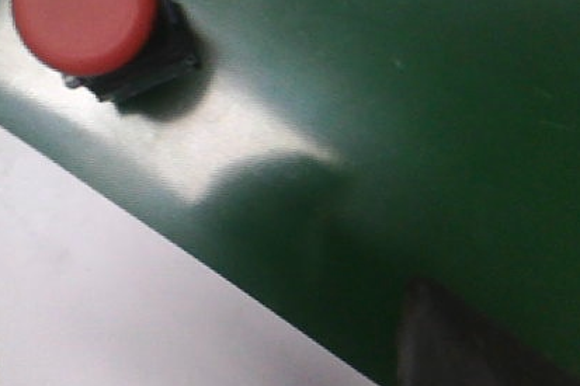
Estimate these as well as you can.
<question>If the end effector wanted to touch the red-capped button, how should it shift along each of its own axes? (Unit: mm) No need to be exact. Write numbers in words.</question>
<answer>left by twenty-five millimetres; up by forty-nine millimetres; forward by forty-seven millimetres</answer>
